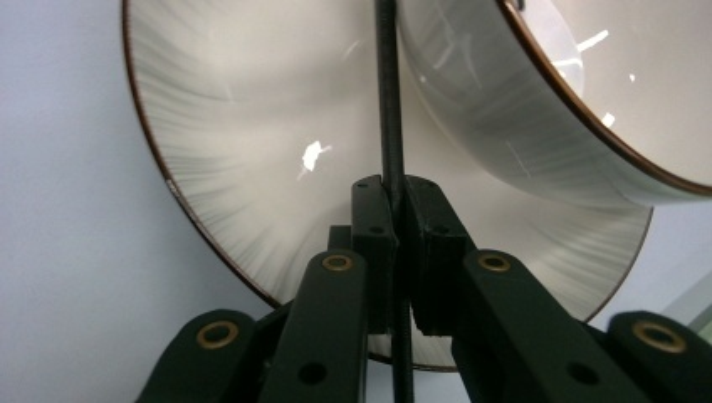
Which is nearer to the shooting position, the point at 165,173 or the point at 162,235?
the point at 165,173

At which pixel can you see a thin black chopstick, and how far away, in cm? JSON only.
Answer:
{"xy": [387, 101], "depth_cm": 9.6}

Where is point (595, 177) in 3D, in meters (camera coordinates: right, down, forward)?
(0.050, -0.005, 0.076)

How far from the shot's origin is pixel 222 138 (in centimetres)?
10.5

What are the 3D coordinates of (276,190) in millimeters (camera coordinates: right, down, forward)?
(-24, -3, 110)

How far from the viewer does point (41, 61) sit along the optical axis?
10.5cm

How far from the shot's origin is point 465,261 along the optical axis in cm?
7.4

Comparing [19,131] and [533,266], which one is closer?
[19,131]

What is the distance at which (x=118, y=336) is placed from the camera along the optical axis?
98 millimetres

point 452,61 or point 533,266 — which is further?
point 533,266

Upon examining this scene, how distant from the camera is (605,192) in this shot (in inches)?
3.18

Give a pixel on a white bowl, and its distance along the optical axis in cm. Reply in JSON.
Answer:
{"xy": [523, 126], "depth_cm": 7.5}

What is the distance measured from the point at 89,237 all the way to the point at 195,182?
1.52 inches

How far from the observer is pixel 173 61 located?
9.6 cm

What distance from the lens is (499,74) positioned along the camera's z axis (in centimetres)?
7.1

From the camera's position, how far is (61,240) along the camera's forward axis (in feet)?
0.32

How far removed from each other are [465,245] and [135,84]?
8.1 cm

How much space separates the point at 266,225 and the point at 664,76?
5.55 inches
